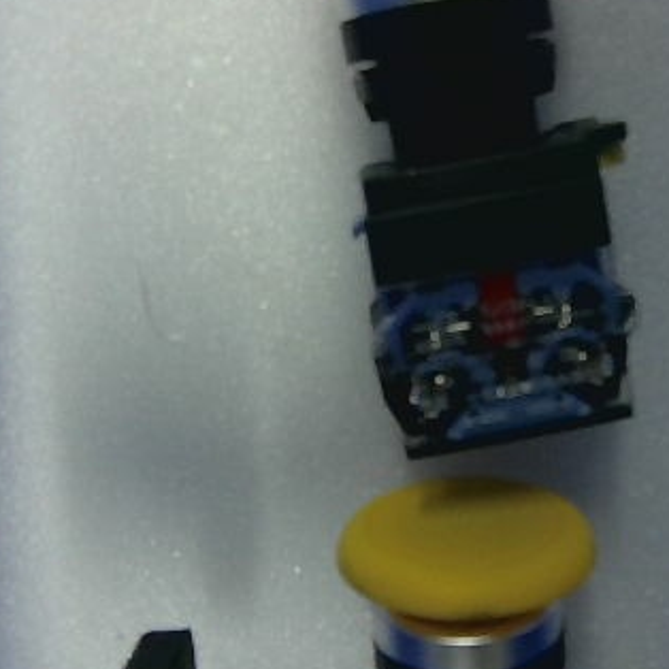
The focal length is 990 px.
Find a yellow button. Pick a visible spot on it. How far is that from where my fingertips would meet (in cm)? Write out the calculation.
Where the fingertips would meet: pixel (506, 650), depth ≈ 16.0 cm
Yellow button: pixel (474, 548), depth ≈ 14.5 cm
Forward = object depth − fingertip depth = 14.5 − 16.0 = -1.5 cm
Right of the fingertips ≈ -0.6 cm
Down from the fingertips ≈ -2.0 cm
Distance = √(forward² + right² + down²) = √((-1.5)² + (-0.6)² + (-2.0)²) = 2.6 cm
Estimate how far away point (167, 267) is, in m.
0.16
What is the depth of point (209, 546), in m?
0.17
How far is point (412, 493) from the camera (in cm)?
16.3
